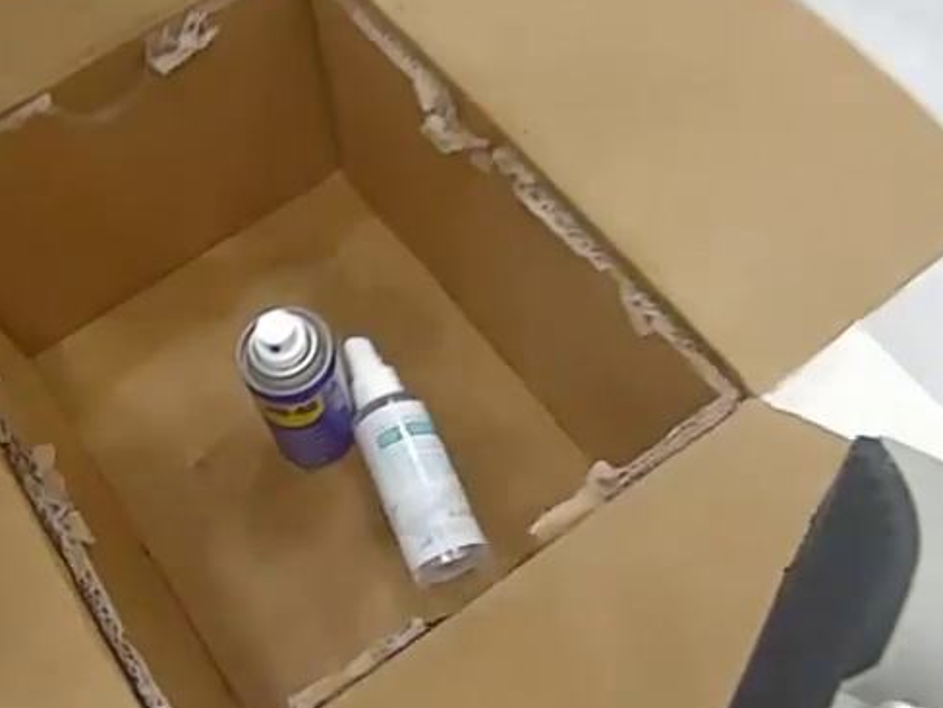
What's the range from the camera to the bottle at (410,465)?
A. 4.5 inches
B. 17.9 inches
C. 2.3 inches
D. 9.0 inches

B

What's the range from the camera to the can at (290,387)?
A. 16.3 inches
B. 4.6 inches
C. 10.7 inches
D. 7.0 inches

A

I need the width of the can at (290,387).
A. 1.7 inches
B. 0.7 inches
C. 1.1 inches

A

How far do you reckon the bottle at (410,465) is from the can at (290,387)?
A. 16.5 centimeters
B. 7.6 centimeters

B

